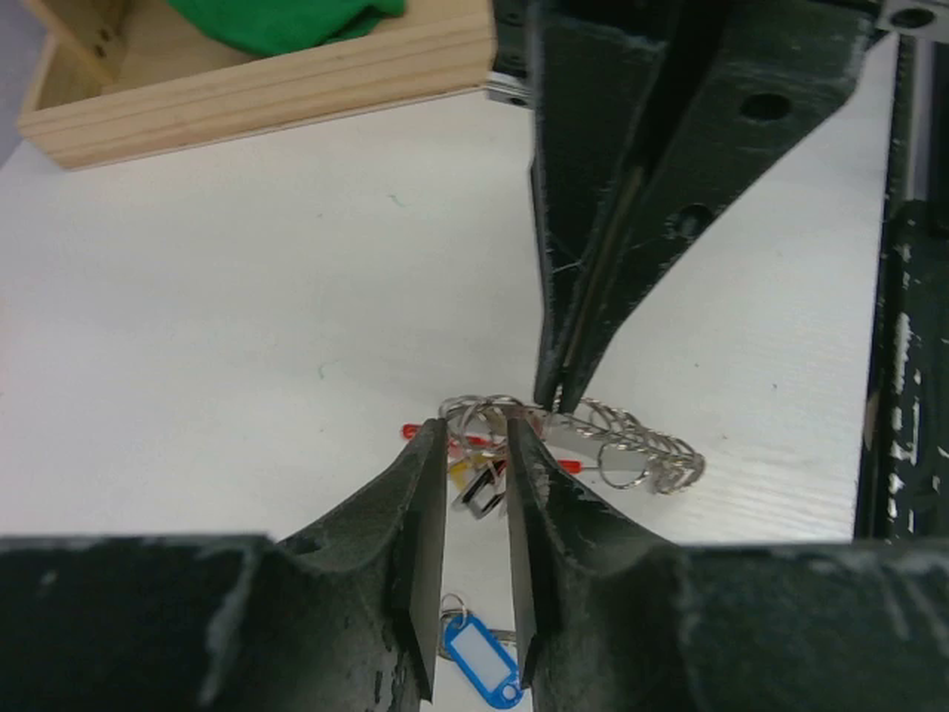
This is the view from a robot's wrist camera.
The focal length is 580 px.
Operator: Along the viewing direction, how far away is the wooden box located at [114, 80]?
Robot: 0.514 m
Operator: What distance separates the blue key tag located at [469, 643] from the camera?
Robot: 0.286 m
